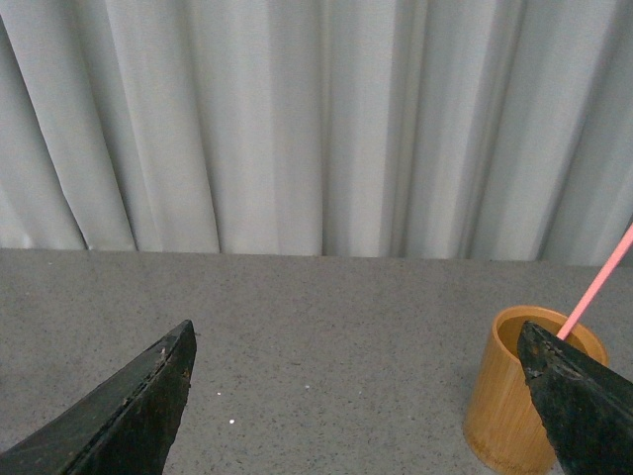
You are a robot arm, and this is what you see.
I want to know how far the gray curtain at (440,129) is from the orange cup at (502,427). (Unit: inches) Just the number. 15.9
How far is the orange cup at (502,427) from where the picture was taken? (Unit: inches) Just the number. 12.7
